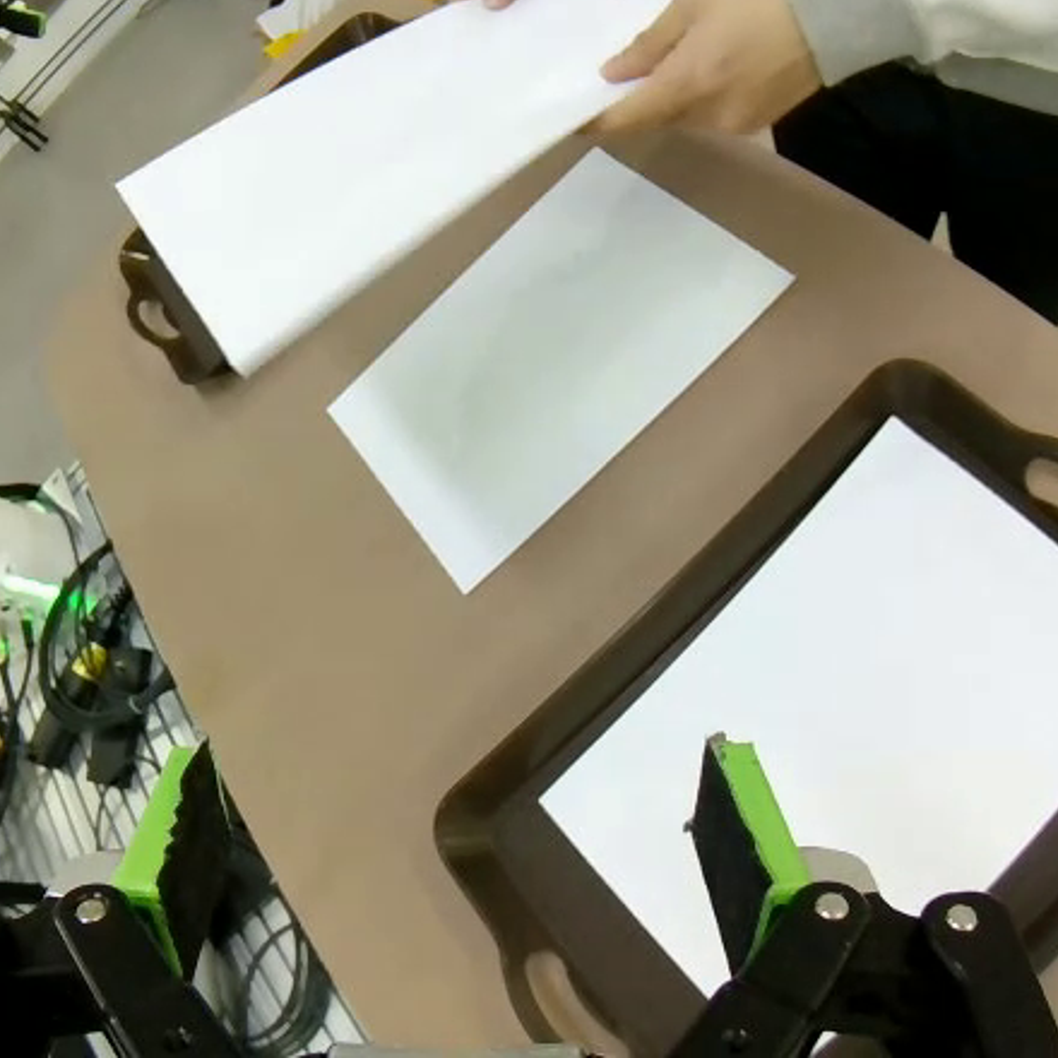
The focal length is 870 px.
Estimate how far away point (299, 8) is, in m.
2.390
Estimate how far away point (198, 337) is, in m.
0.789
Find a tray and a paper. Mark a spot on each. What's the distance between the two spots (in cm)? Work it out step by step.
Tray: at (544, 907), depth ≈ 44.8 cm
Paper: at (614, 289), depth ≈ 58.1 cm
Difference across the image ≈ 37.8 cm
Depth difference = 58.1 - 44.8 = 13.3 cm
Total distance = sqrt(difference across the image^2 + depth difference^2) = sqrt(37.8^2 + 13.3^2) = 40.1 cm
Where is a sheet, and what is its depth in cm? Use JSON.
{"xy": [924, 672], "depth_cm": 39.5}
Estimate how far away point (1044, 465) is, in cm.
39.4
